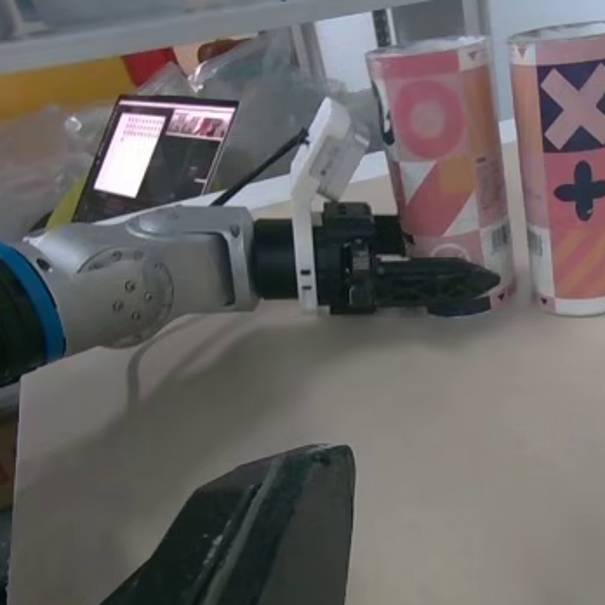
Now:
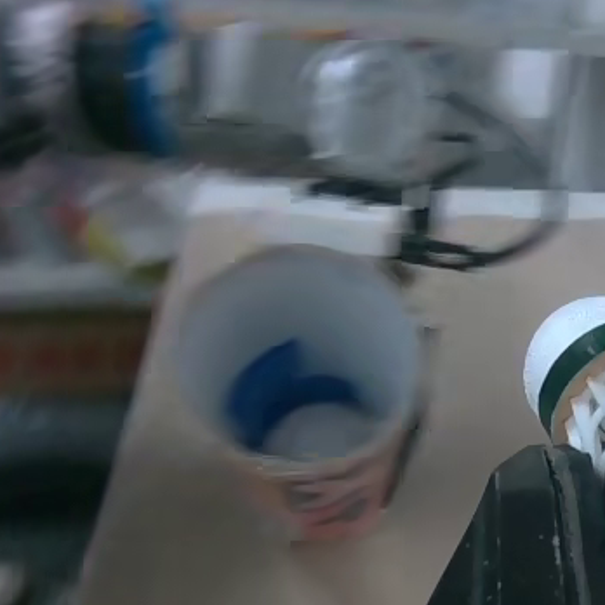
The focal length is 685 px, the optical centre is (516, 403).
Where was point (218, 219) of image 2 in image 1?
hidden
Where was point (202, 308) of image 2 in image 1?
moved
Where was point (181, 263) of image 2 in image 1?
hidden
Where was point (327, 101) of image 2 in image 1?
moved
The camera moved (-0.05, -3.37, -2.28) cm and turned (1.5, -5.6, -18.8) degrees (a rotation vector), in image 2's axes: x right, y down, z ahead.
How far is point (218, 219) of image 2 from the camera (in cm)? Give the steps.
In image 1: hidden, so can't triangulate
Depth ≈ 55.5 cm
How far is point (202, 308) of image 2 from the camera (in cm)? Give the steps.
In image 1: it moved, so can't triangulate
Depth ≈ 24.3 cm
